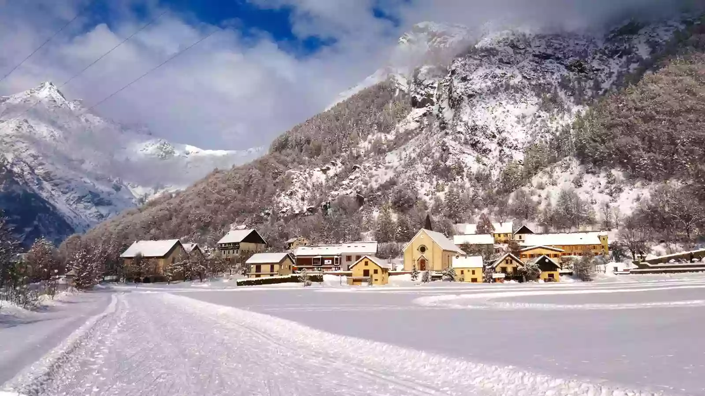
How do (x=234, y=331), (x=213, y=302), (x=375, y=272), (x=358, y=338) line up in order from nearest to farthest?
(x=358, y=338) < (x=234, y=331) < (x=213, y=302) < (x=375, y=272)

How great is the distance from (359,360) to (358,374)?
1.76m

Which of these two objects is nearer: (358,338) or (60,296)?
(358,338)

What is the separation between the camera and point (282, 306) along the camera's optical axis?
31.2 metres

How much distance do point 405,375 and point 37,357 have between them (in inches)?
419

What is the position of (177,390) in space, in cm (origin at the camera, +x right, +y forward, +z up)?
(-386, 969, -426)

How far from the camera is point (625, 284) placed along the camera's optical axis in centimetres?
5084

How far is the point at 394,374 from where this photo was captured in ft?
36.7

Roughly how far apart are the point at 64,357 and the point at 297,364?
6954 mm

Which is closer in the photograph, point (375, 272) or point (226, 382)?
point (226, 382)

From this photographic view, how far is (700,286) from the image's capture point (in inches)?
1591

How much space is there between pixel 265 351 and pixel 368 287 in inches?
1949

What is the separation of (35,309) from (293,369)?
24.8 m

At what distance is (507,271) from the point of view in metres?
72.8

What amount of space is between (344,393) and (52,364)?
8.31 m

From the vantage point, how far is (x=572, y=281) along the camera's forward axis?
217ft

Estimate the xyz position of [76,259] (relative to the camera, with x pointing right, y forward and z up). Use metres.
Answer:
(-37.61, 59.81, -8.36)

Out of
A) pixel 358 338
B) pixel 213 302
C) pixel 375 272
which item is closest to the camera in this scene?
pixel 358 338

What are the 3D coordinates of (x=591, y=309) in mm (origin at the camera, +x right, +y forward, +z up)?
(13233, 24344, -6208)

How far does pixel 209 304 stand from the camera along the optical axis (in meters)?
33.9

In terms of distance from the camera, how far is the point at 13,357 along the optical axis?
12.5m

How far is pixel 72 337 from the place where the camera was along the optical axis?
55.1ft

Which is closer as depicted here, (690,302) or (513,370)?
(513,370)
